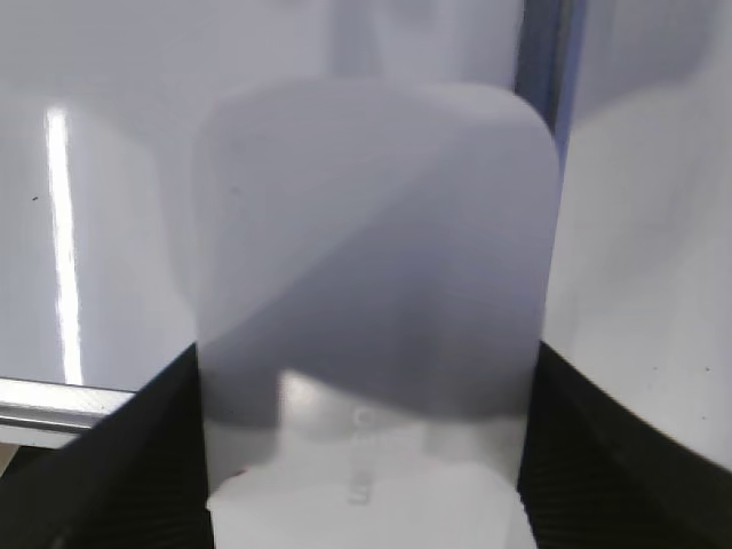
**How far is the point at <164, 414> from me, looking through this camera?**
8.7 cm

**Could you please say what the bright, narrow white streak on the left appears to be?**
A reflection of light

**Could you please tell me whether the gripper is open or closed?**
It looks at least partly open, as the dark parts at the lower left and lower right are apart.

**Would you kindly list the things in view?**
I can see a large pale object with rounded corners, dark parts on either side of it, and pale glossy panels with a metallic edge behind.

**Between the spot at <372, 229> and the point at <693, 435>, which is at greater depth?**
the point at <693, 435>

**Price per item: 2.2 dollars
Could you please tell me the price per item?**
2.2 dollars

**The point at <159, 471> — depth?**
8.4 cm

